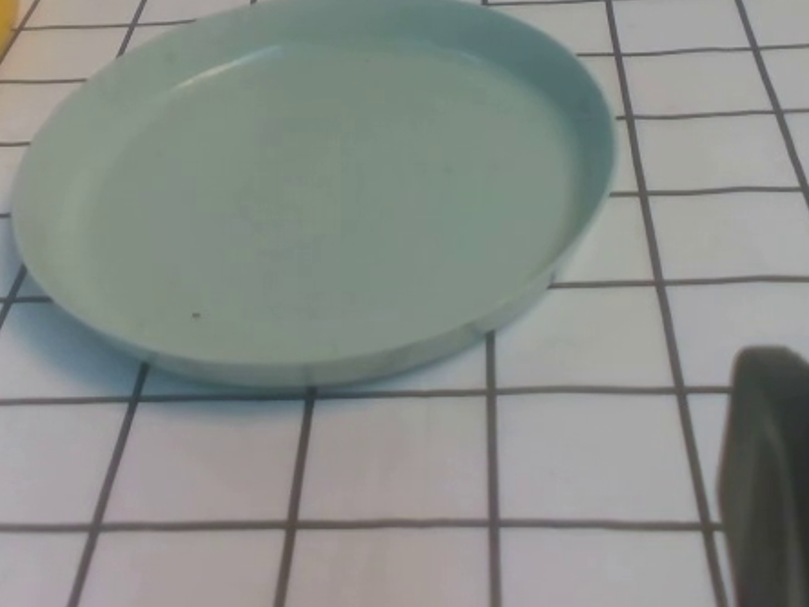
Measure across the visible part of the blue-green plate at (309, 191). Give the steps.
True size ≈ 18.7 cm
Edges: (20, 249), (614, 131)
Size in the image = √((614 − 20)² + (249 − 131)²) = 606 px
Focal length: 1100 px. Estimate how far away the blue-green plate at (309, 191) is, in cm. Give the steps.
Depth = focal length × true size ÷ size in the image = 1100 × 18.7 ÷ 606 = 33.9 cm
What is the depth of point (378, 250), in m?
0.336
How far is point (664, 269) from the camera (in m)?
0.326
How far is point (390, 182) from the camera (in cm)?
35.9
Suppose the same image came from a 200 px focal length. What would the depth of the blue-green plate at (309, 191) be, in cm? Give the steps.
Depth = focal length × true size ÷ size in the image = 200 × 18.7 ÷ 606 = 6.2 cm
